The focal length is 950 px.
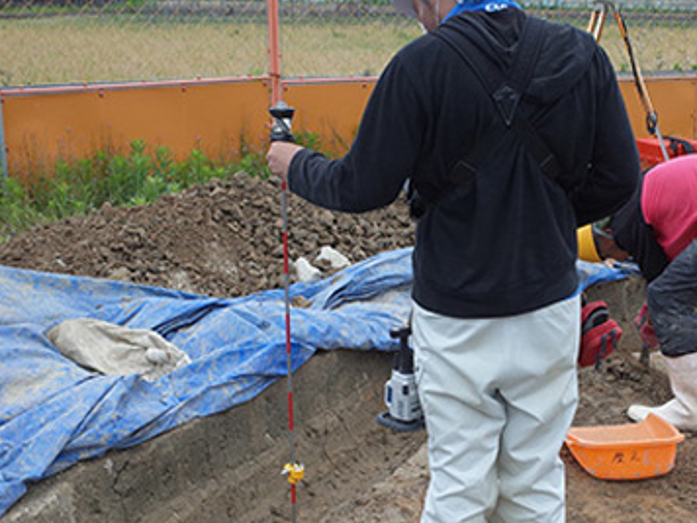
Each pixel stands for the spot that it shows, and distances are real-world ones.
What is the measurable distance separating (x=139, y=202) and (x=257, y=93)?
1666mm

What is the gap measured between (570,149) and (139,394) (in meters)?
2.05

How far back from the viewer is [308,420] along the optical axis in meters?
4.34

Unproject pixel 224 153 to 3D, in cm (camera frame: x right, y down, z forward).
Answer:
(-98, -85, 754)

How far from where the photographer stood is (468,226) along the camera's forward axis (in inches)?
94.6

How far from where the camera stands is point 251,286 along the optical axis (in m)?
5.75

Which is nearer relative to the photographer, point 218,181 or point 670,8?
point 218,181

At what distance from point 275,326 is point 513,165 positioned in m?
2.13

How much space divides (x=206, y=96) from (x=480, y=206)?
533cm

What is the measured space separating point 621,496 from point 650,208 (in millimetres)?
1380

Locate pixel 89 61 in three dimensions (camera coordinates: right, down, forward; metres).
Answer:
(-1.93, -1.49, 7.16)

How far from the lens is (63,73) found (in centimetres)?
692

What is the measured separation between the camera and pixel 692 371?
14.1ft

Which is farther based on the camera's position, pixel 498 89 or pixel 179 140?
pixel 179 140

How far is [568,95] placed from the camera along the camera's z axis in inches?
92.8

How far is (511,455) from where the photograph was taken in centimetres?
253

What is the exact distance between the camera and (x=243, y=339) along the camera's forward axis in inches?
164

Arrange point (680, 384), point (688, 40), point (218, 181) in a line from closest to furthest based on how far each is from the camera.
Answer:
1. point (680, 384)
2. point (218, 181)
3. point (688, 40)

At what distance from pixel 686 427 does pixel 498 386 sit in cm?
240

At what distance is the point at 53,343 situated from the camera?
406 cm

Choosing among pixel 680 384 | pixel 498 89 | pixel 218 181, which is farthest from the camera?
pixel 218 181

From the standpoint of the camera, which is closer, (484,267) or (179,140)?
(484,267)

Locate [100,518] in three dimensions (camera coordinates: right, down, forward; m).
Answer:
(-0.88, 0.91, 3.43)
